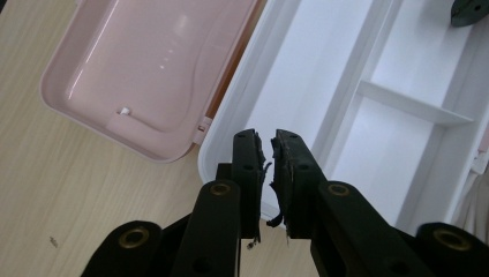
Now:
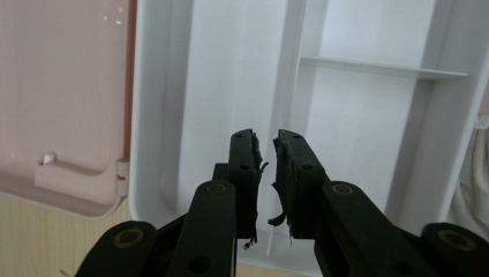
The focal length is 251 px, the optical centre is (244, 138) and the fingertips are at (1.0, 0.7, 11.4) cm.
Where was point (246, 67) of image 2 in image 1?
[314, 80]
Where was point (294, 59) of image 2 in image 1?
[353, 79]
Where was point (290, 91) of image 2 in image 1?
[343, 105]
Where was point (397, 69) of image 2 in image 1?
[424, 105]
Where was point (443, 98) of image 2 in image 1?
[453, 137]
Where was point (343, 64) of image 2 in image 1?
[386, 94]
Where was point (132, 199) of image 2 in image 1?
[202, 152]
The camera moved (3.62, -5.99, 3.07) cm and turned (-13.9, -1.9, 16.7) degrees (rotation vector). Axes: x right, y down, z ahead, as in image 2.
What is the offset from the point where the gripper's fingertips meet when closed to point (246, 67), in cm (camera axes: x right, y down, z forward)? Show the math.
Same point in image 1: (314, 80)
Lens distortion: small
Without the rotation = (314, 80) rotated by (13.9, 1.9, -16.7) degrees = (299, -11)
Shift in y = -11 - 67 = -78 px
Pixels from centre = -11 - 138 = -149 px
Depth = (focal length * move down - pixels from centre * move ahead) / shift = (251 * (-5.99) - (-149) * 3.07) / (-78) = (-1503.49 - (-457.43)) / (-78) = -1046.06 / (-78) = 13.4 cm
Right of the camera = (x - centre x) * depth / focal length = (246 - 244) * 13.4 / 251 = 0.1 cm
Down from the camera = (y - centre y) * depth / focal length = (67 - 138) * 13.4 / 251 = -3.8 cm
Offset = (right, down, depth) - fingertips = (0.1, -3.8, 13.4) - (1.0, 0.7, 11.4) = (-0.9, -4.5, 2.0) cm
Would the fingertips close on that exact spot? no
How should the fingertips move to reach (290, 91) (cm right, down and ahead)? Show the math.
Same point in image 1: (343, 105)
Lens distortion: small
Without the rotation = (343, 105) rotated by (13.9, 1.9, -16.7) degrees = (337, 8)
Shift in y = 8 - 91 = -83 px
Pixels from centre = 8 - 138 = -130 px
Depth = (focal length * move down - pixels from centre * move ahead) / shift = (251 * (-5.99) - (-130) * 3.07) / (-83) = (-1503.49 - (-399.1)) / (-83) = -1104.39 / (-83) = 13.3 cm
Right of the camera = (x - centre x) * depth / focal length = (290 - 244) * 13.3 / 251 = 2.4 cm
Down from the camera = (y - centre y) * depth / focal length = (91 - 138) * 13.3 / 251 = -2.5 cm
Offset = (right, down, depth) - fingertips = (2.4, -2.5, 13.3) - (1.0, 0.7, 11.4) = (1.4, -3.2, 1.9) cm
Would the fingertips close on that exact spot? no
